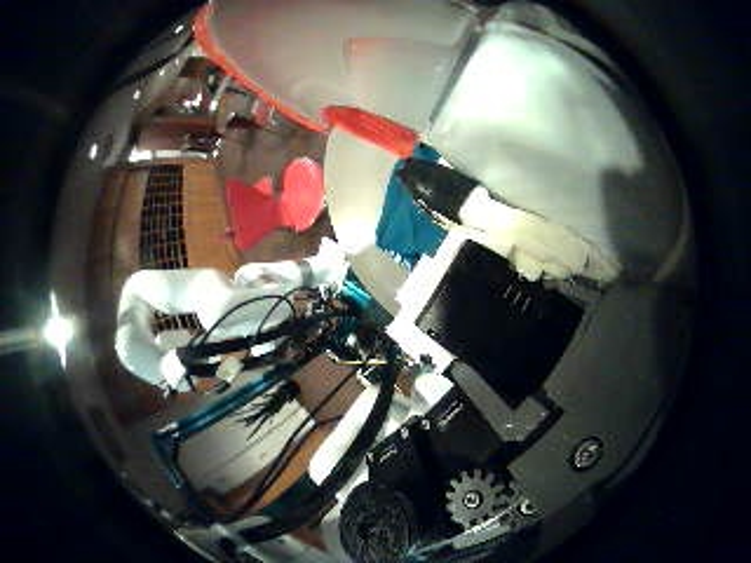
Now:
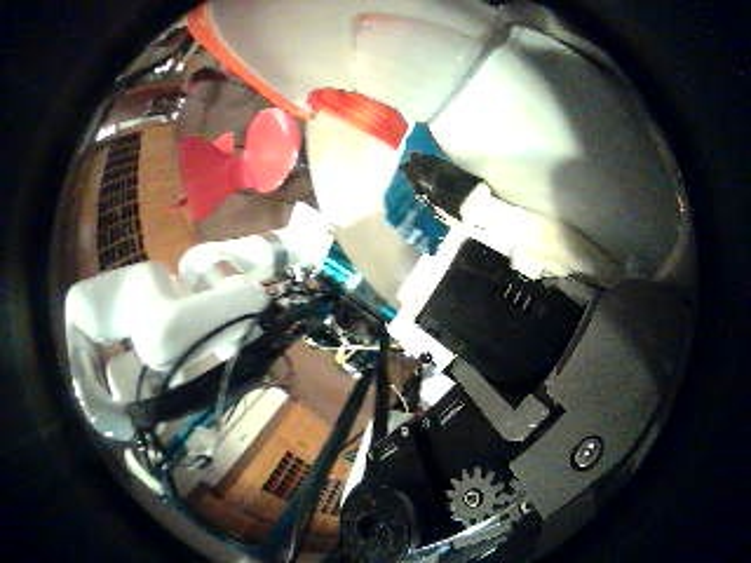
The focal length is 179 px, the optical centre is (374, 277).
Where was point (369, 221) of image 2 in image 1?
[372, 249]
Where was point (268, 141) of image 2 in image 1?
[302, 186]
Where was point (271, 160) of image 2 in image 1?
[304, 202]
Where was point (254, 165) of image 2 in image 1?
[291, 206]
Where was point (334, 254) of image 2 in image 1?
[351, 277]
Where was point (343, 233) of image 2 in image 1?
[358, 259]
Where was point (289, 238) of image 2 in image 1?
[316, 263]
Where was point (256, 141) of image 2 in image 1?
[292, 186]
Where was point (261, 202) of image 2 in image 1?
[299, 241]
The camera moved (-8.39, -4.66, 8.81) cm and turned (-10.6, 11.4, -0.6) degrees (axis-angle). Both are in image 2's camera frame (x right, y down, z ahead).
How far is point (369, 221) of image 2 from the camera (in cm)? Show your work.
In image 1: (372, 249)
Lens distortion: small
With the camera's turn undone = (372, 249) rotated by (10.6, -11.4, 0.6) degrees = (335, 212)
Disparity in x = 335 - 369 = -34 px
Pixels from centre = 335 - 374 = -39 px
Depth = (focal length * move right - pixels from centre * move ahead) / disparity = (179 * (-8.39) - (-39) * 8.81) / (-34) = (-1501.81 - (-343.59)) / (-34) = -1158.22 / (-34) = 34.1 cm
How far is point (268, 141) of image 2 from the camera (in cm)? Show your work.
In image 1: (302, 186)
Lens distortion: too large to triangulate
Depth by eye ~ 69.0 cm
